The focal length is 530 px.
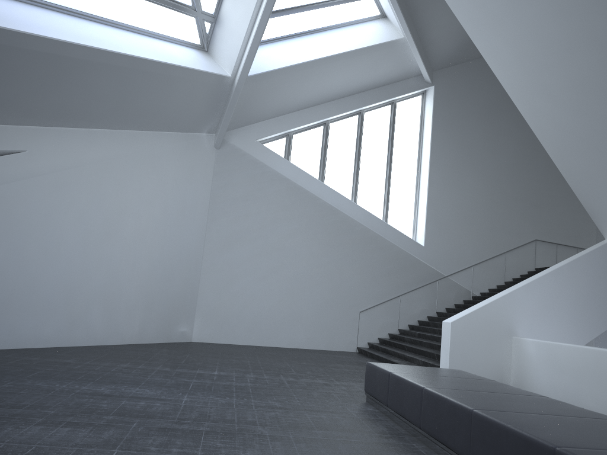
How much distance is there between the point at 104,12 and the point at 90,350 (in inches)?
269

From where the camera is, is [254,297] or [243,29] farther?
[254,297]

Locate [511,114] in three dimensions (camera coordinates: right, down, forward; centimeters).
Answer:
(805, -437, 2036)

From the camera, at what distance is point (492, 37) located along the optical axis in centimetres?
1066

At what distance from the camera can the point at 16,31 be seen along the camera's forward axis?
834cm

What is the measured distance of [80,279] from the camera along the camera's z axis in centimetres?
1099

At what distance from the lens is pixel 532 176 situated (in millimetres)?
20516

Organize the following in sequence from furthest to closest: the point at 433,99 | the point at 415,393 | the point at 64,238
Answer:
the point at 433,99, the point at 64,238, the point at 415,393

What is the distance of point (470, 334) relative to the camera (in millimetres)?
10344

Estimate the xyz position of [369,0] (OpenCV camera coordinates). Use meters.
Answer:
(1.97, -6.81, 15.78)

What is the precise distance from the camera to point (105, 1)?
10.5 m

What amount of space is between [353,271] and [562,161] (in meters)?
7.05

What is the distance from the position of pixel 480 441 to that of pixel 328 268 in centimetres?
1228

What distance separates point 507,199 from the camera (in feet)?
65.2

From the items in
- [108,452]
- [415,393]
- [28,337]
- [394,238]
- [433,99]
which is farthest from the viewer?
[433,99]

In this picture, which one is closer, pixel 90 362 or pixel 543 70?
pixel 90 362

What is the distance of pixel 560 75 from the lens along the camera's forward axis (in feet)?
32.3

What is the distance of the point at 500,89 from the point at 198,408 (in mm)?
18219

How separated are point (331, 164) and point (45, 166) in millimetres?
9566

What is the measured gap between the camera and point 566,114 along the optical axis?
10.6 meters

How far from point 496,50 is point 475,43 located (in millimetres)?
625

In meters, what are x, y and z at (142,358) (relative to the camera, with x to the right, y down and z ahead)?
(-3.10, 2.52, 10.12)

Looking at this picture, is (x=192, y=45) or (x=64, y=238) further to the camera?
(x=192, y=45)
